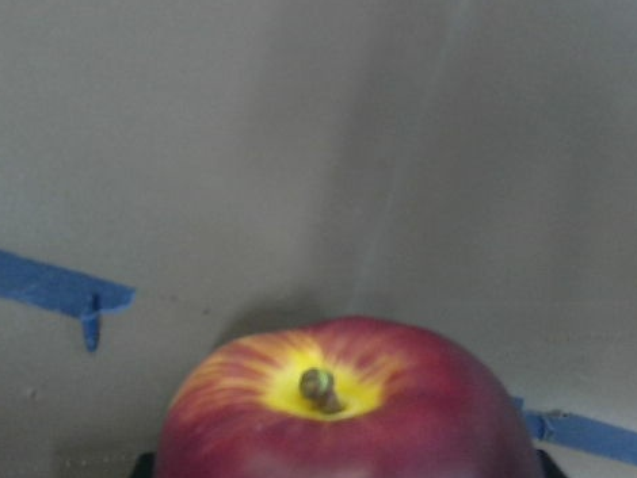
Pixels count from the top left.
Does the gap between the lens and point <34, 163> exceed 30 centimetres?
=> no
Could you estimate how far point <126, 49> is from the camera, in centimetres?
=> about 13.3 centimetres
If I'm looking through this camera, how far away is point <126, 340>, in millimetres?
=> about 141 millimetres
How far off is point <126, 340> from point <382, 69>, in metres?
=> about 0.087 metres
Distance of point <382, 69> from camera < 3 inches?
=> no
